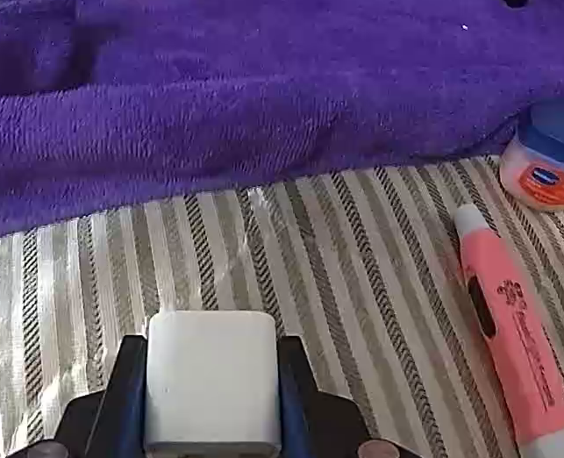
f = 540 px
spatial distance the small white plastic plug adapter at (210,392) to the blue lid at (560,151) ... 13 centimetres.
the blue lid at (560,151) distance from lens ... 16 centimetres.
depth to the pink tube-shaped pen at (517,344) ... 13 centimetres.
camera depth of the small white plastic plug adapter at (210,392) ... 10 centimetres.
distance from camera to the spot at (350,42) ... 21 centimetres.
depth reading for the spot at (542,378) ... 13 centimetres.
the spot at (532,357) distance from the spot at (144,138) ... 12 centimetres.
